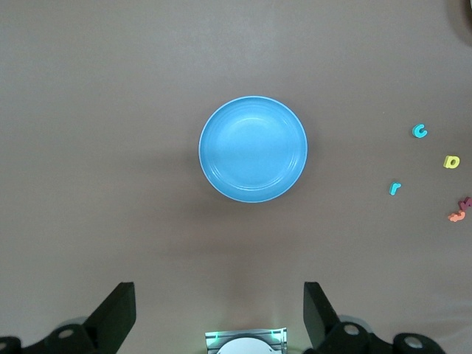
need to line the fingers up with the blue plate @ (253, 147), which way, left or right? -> From the hand's current position, the blue plate @ (253, 147) is to the right.
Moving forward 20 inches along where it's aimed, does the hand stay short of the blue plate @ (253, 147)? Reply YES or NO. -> NO
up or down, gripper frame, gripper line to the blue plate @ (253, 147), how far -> In the wrist view, the vertical jog that puts the tool tip in line with the blue plate @ (253, 147) is 3.5 inches up.
